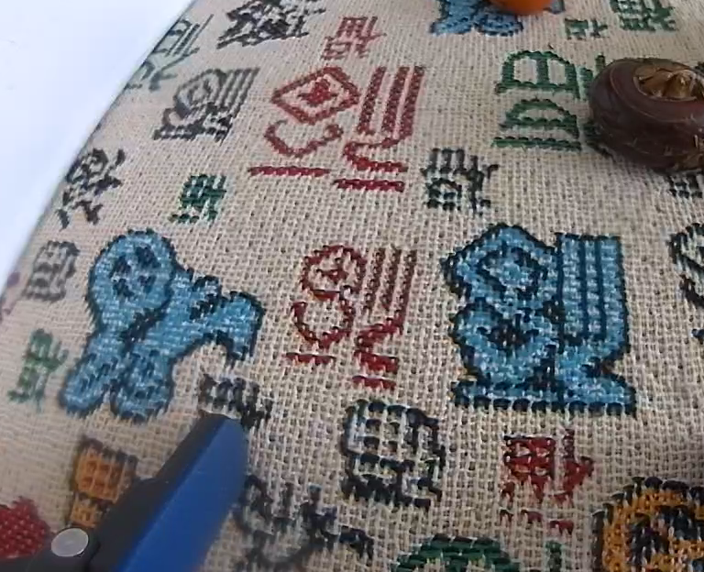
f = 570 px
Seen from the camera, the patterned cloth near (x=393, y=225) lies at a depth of 147 mm.
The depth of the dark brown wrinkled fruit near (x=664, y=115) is 128 mm.
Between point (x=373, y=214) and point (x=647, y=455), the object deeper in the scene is point (x=373, y=214).
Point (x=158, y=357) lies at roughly 137 mm from the camera.
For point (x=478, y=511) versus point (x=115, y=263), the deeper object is point (x=115, y=263).
